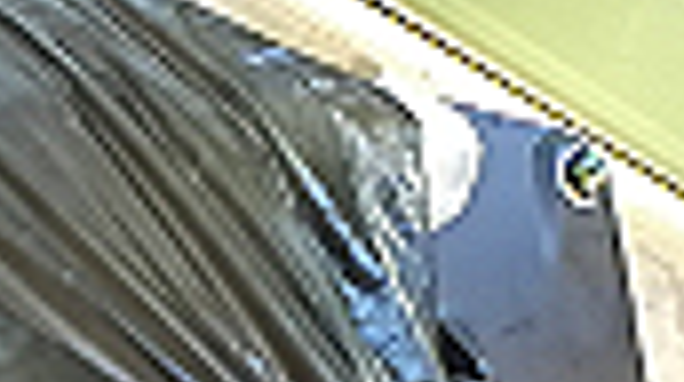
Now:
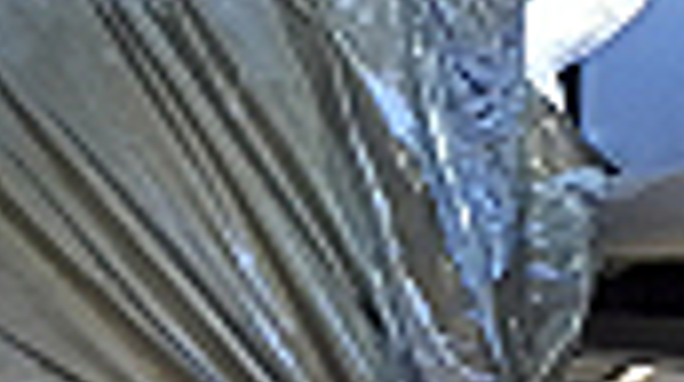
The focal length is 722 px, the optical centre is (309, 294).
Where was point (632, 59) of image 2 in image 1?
[470, 233]
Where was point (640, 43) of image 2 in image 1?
[475, 217]
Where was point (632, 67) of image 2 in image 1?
[471, 240]
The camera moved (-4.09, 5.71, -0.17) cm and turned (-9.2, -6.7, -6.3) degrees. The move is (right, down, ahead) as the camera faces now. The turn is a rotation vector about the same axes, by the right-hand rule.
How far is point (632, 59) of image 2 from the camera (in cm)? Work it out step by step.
Same point in image 1: (470, 233)
Lens distortion: small
Corrected for the turn = (470, 233) rotated by (9.2, 6.7, 6.3) degrees = (580, 134)
Parallax in y = 134 - 59 = 75 px
Pixels from centre = 134 - 294 = -160 px
Depth = (focal length · move down - pixels from centre · move ahead) / parallax = (722 · 5.71 - (-160) · (-0.17)) / 75 = (4122.62 - 27.2) / 75 = 4095.42 / 75 = 54.6 cm
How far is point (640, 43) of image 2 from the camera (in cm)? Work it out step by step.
Same point in image 1: (475, 217)
Lens distortion: small
Corrected for the turn = (475, 217) rotated by (9.2, 6.7, 6.3) degrees = (588, 117)
Parallax in y = 117 - 43 = 74 px
Pixels from centre = 117 - 294 = -177 px
Depth = (focal length · move down - pixels from centre · move ahead) / parallax = (722 · 5.71 - (-177) · (-0.17)) / 74 = (4122.62 - 30.09) / 74 = 4092.53 / 74 = 55.3 cm
